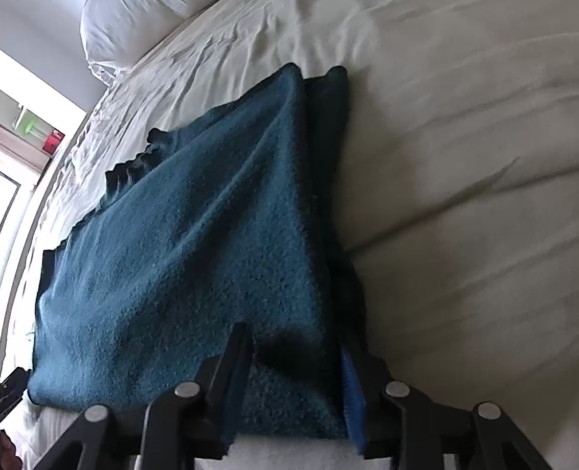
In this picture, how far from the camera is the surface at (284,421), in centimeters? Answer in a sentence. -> The estimated depth of the surface at (284,421) from the camera is 11 cm.
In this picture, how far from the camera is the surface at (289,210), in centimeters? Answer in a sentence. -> The camera is separated from the surface at (289,210) by 15 cm.
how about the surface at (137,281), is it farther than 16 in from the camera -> No
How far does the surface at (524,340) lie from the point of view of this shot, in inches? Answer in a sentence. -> The distance from the camera to the surface at (524,340) is 3 in.
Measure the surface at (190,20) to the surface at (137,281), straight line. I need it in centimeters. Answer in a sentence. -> The vector from the surface at (190,20) to the surface at (137,281) has a length of 106 cm.
